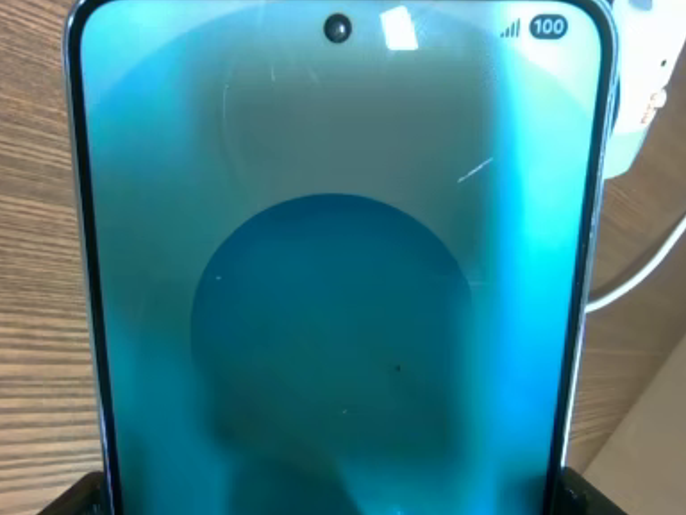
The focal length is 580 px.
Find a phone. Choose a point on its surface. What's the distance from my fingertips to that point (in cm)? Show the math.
Where the fingertips would meet: pixel (323, 503), depth ≈ 9.5 cm
Phone: pixel (338, 133), depth ≈ 7.3 cm
Forward = object depth − fingertip depth = 7.3 − 9.5 = -2.2 cm
Right of the fingertips ≈ 0.2 cm
Down from the fingertips ≈ -5.4 cm
Total distance = √(forward² + right² + down²) = √((-2.2)² + 0.2² + (-5.4)²) = 5.8 cm
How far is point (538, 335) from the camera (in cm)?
8.0
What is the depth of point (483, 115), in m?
0.072
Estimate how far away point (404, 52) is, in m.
0.070
